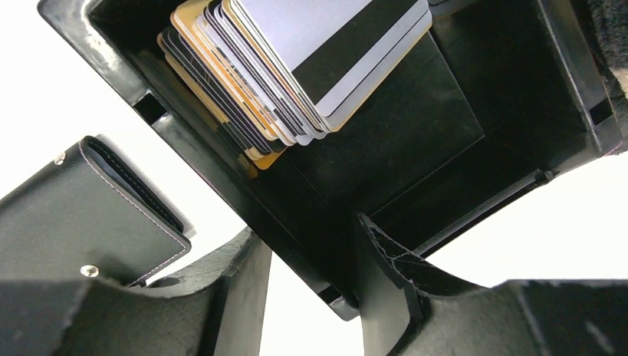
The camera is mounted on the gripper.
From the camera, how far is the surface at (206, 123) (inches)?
approx. 4.3 inches
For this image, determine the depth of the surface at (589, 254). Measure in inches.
approx. 9.4 inches
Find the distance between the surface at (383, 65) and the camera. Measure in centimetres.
approx. 11.3 centimetres
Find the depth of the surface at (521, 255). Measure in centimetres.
approx. 23.2 centimetres
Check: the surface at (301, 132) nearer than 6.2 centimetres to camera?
nope
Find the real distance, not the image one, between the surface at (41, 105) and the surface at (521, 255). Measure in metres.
approx. 0.303 metres
